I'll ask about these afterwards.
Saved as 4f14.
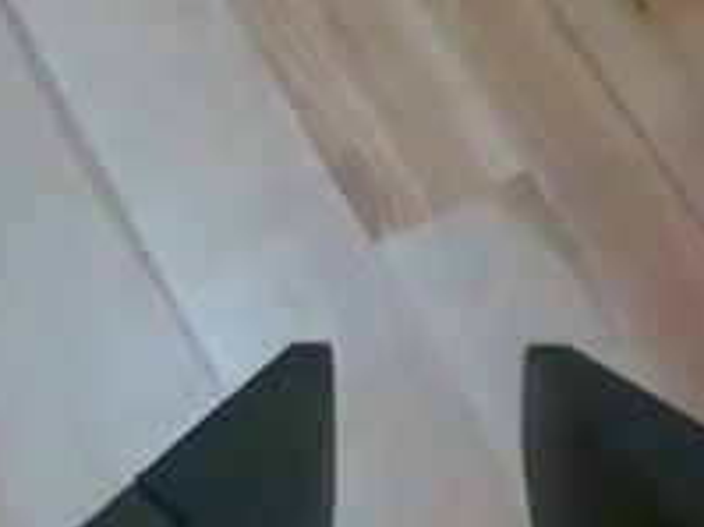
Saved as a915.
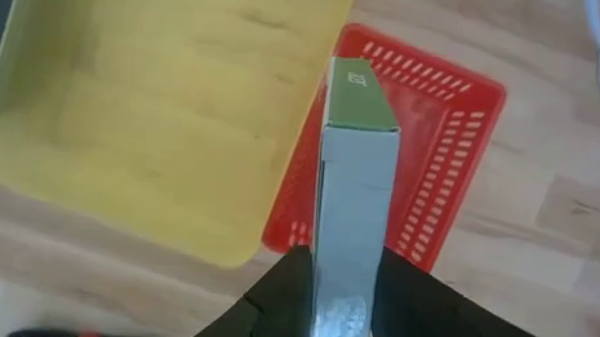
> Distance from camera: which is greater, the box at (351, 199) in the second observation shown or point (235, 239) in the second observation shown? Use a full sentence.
Comparing how far the box at (351, 199) in the second observation shown and point (235, 239) in the second observation shown are from the camera, the farther is point (235, 239) in the second observation shown.
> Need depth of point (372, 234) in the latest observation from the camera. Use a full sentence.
The distance between the lens and point (372, 234) in the latest observation is 0.088 metres.
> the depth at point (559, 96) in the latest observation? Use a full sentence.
In camera coordinates, point (559, 96) in the latest observation has a depth of 0.325 metres.
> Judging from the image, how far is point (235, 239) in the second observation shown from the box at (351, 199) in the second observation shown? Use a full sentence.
Taking depth into account, point (235, 239) in the second observation shown and the box at (351, 199) in the second observation shown are 0.259 metres apart.
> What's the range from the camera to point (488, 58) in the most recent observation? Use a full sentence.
Point (488, 58) in the most recent observation appears at a camera distance of 0.322 metres.
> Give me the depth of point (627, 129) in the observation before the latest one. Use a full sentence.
The z-distance from the camera to point (627, 129) in the observation before the latest one is 0.276 metres.
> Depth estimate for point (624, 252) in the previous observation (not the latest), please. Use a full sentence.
Point (624, 252) in the previous observation (not the latest) lies at roughly 0.263 metres from the camera.
